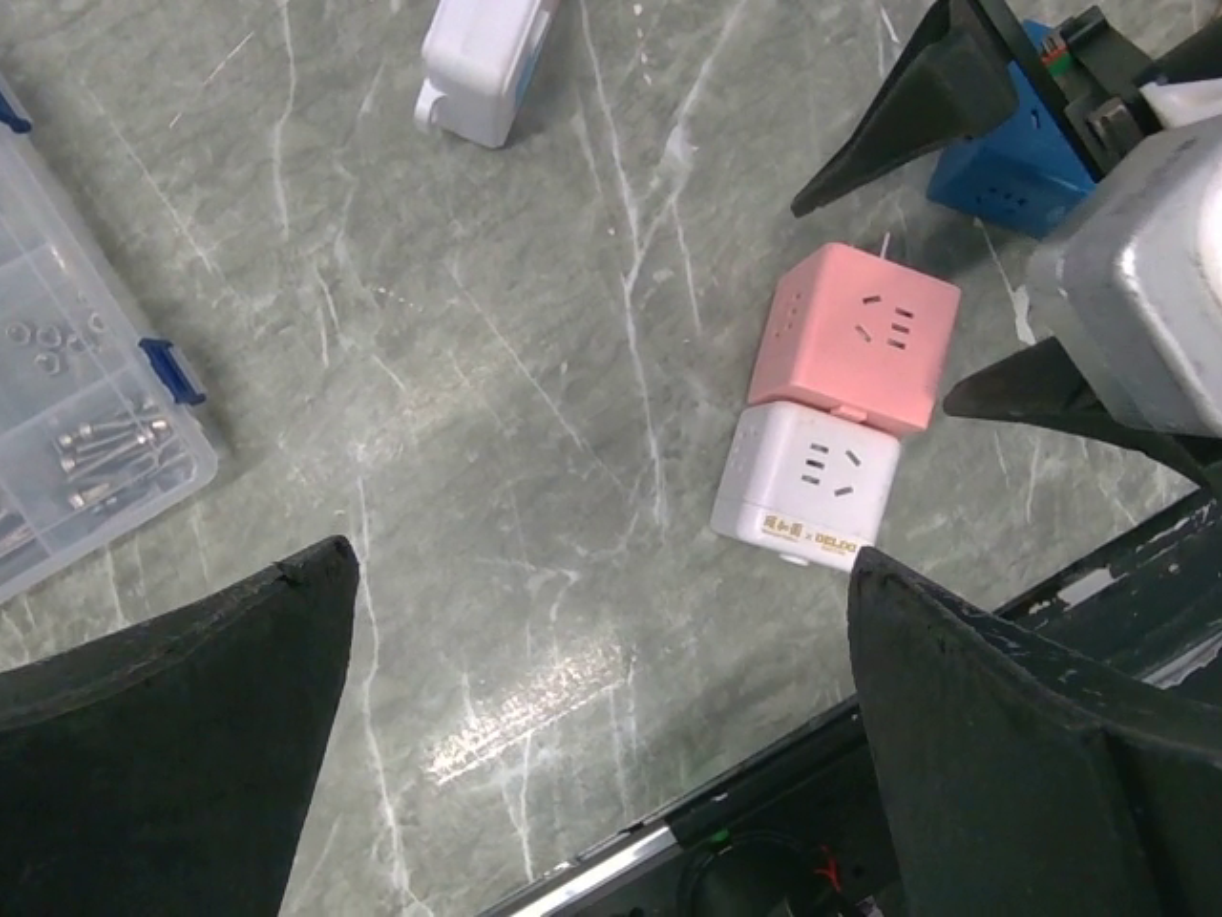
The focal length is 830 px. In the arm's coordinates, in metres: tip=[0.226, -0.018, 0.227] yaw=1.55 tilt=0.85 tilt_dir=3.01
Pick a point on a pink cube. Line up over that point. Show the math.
Pink cube: at (860, 323)
Going straight down, the gripper lands at: (563, 479)
Offset right in the picture ≈ 0.111 m
Offset up in the picture ≈ 0.063 m
Picture right, in the arm's axes = (cos(yaw), sin(yaw)) = (cos(1.55), sin(1.55)) = (0.021, 1.000)
Picture up, in the arm's axes = (-sin(yaw), cos(yaw)) = (-1.000, 0.021)
Move = offset right * picture right + offset up * picture up = 0.111 * (0.021, 1.000) + 0.063 * (-1.000, 0.021) = (-0.061, 0.112) m
Target = tip + move = (0.226, -0.018) + (-0.061, 0.112) = (0.165, 0.094) m
Distance to move = sqrt((-0.061)^2 + 0.112^2) = 0.128 m
Lined up before moving (within 0.02 m)? 0.128 >= 0.02, so no
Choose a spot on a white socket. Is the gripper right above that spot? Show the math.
White socket: at (802, 495)
Going straight down, the gripper lands at: (563, 479)
Offset right in the picture ≈ 0.091 m
Offset up in the picture ≈ -0.002 m
Picture right, in the arm's axes = (cos(yaw), sin(yaw)) = (cos(1.55), sin(1.55)) = (0.021, 1.000)
Picture up, in the arm's axes = (-sin(yaw), cos(yaw)) = (-1.000, 0.021)
Move = offset right * picture right + offset up * picture up = 0.091 * (0.021, 1.000) + (-0.002) * (-1.000, 0.021) = (0.004, 0.091) m
Target = tip + move = (0.226, -0.018) + (0.004, 0.091) = (0.230, 0.073) m
Distance to move = sqrt(0.004^2 + 0.091^2) = 0.091 m
Lined up (within 0.02 m)? 0.091 >= 0.02, so no
